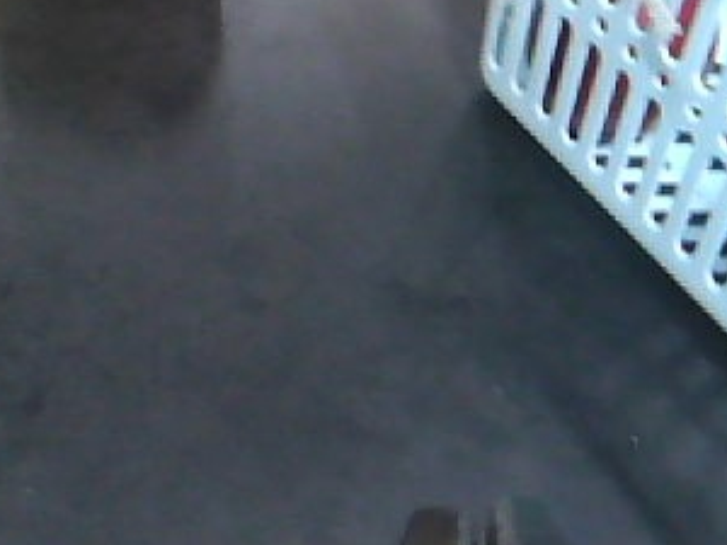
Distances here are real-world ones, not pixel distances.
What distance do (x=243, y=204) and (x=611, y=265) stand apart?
0.14m

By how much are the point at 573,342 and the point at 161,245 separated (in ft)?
0.48

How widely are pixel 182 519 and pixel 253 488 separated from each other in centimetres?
2.2

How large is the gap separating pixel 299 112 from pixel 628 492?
20.3 cm

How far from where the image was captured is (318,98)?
1.598 feet

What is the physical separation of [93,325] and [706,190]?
0.21m

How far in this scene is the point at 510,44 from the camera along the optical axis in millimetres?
459

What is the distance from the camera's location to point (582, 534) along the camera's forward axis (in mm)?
359

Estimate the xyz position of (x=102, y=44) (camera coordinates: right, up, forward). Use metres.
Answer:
(-0.102, 0.090, 0.489)

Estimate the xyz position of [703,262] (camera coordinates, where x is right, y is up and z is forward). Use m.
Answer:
(0.119, 0.003, 0.410)

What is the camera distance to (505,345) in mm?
407

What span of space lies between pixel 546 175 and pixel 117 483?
0.21 metres

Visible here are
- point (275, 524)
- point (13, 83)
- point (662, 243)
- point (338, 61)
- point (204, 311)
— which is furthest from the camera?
point (338, 61)

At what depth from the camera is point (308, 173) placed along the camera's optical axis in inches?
17.86

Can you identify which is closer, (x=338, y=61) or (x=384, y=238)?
(x=384, y=238)

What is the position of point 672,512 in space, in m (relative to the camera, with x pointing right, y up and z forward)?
(0.097, -0.076, 0.368)

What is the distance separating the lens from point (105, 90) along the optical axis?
18.49 inches

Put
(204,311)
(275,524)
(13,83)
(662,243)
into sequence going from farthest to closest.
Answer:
(13,83)
(662,243)
(204,311)
(275,524)

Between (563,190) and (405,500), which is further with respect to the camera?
(563,190)

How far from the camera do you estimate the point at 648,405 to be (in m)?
0.40

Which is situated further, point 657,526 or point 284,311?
point 284,311

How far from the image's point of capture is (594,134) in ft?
1.43

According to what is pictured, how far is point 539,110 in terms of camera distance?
0.46 metres
